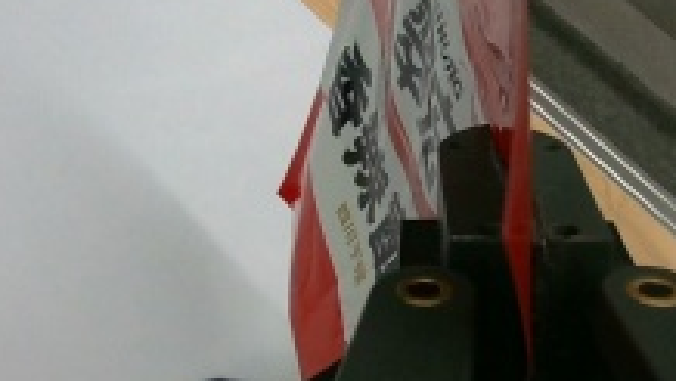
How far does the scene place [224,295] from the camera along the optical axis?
36.2 centimetres

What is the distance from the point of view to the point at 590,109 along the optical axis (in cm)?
130.6

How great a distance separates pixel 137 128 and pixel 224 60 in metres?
0.07

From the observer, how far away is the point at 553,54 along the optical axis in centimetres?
136.2

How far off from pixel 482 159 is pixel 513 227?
19mm

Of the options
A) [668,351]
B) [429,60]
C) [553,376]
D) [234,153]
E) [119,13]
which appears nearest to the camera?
[668,351]

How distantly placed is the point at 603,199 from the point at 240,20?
0.28 metres

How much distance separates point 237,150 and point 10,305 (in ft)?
0.45

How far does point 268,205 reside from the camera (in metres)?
0.39

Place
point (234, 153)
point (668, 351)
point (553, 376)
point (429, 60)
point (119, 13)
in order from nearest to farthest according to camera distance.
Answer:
point (668, 351), point (553, 376), point (429, 60), point (234, 153), point (119, 13)

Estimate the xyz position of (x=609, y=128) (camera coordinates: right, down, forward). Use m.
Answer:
(0.546, -0.123, 1.289)

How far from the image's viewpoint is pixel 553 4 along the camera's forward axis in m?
1.44

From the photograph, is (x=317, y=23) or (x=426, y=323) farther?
(x=317, y=23)

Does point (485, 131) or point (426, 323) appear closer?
point (426, 323)

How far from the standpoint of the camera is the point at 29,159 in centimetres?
38.2

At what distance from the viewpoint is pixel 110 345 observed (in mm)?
341

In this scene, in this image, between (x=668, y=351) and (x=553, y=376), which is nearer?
(x=668, y=351)

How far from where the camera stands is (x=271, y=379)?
0.34 metres

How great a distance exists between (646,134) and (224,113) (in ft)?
3.68

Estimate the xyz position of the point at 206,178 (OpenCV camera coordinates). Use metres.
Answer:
(-0.072, -0.008, 0.394)

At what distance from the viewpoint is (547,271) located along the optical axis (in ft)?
0.25

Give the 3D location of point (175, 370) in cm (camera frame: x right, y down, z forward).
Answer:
(-7.5, 8.4, 34.1)

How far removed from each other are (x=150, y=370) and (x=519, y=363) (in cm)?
28.7
